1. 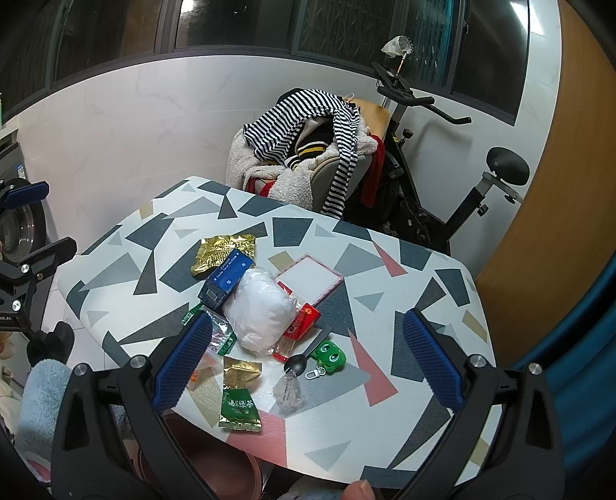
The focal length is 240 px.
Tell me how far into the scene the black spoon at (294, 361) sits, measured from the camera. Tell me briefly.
It's roughly 32.0 cm from the lens.
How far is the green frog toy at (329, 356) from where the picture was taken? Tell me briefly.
Roughly 32.2 cm.
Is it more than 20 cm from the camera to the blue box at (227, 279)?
yes
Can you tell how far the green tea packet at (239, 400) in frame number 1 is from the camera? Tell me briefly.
Approximately 24.8 cm.
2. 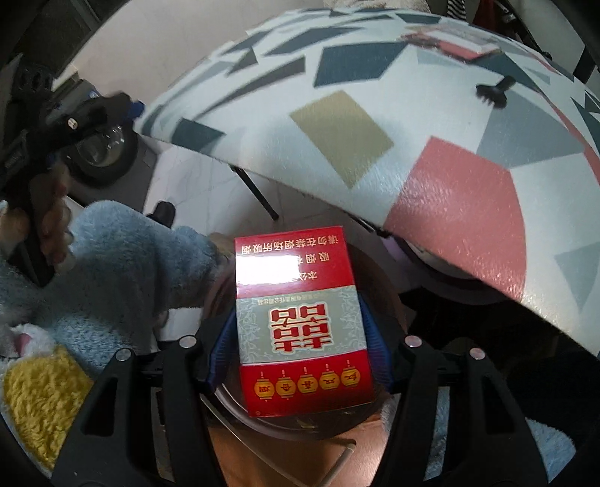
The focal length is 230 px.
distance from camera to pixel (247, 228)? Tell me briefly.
About 76.1 cm from the camera.
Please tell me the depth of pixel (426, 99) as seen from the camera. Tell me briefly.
Its depth is about 12.9 cm.
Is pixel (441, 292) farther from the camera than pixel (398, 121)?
yes
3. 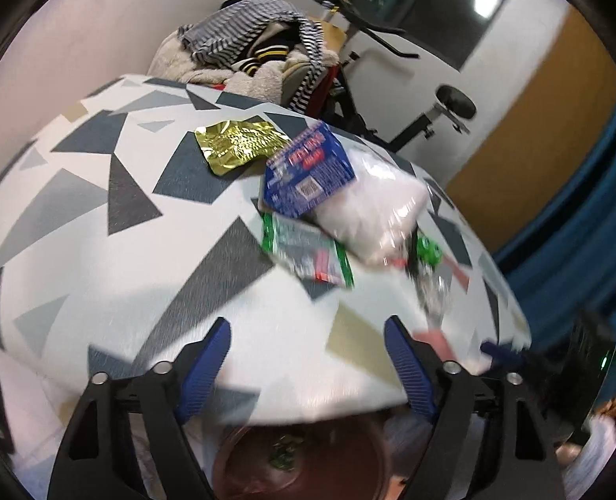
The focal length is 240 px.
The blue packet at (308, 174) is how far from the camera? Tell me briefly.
Close to 20.9 cm.
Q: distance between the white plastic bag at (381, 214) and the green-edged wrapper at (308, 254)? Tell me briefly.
About 8.1 cm, straight-line.
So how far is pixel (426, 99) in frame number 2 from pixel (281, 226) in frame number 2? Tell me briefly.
Around 61.5 cm.
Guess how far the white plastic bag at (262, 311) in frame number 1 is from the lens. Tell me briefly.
Its depth is about 30.4 cm.
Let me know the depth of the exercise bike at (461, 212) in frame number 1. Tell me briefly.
Its depth is about 84.0 cm.
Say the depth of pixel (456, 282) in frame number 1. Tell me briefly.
It's about 52.4 cm away.
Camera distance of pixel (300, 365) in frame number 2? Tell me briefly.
Its depth is about 8.8 cm.
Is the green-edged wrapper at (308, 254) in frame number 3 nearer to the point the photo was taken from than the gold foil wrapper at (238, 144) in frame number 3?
yes
